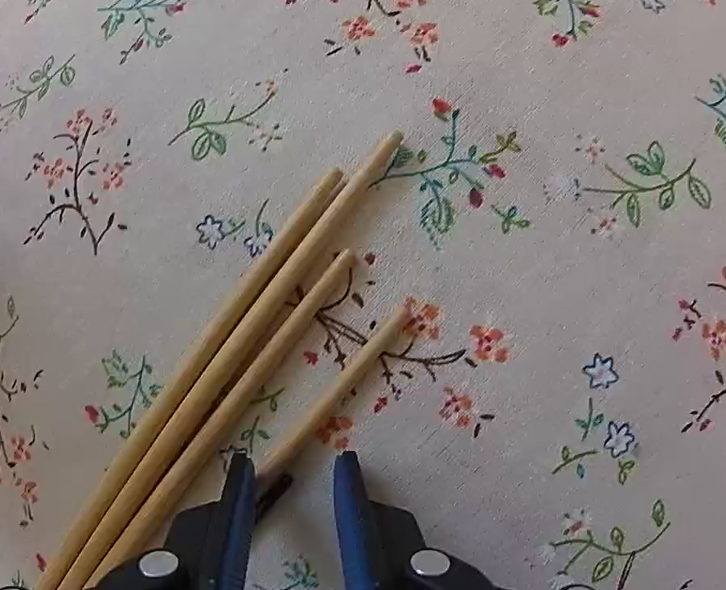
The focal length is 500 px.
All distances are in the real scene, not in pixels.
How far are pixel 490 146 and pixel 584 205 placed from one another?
30 mm

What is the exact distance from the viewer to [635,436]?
4.54 inches

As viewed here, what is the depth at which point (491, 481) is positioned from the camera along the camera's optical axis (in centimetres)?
11.9

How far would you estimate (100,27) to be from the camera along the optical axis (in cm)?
15.5

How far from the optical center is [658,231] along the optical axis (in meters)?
0.121

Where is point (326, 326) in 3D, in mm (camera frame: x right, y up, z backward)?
(-10, -8, -129)

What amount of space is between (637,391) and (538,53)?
100mm

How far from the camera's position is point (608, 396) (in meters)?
0.118

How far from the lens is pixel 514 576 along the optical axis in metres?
0.114

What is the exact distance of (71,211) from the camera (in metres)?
0.145

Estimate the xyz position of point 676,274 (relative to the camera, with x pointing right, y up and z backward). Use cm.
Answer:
(8.9, 0.8, -11.9)

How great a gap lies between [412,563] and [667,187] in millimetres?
121

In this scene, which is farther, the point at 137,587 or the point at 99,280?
the point at 99,280

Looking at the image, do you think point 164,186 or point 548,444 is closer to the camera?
point 548,444

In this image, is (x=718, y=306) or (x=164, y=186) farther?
(x=164, y=186)

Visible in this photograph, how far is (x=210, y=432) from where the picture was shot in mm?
127

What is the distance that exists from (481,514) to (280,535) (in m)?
0.055

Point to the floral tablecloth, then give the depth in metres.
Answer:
(546, 220), 0.126 metres
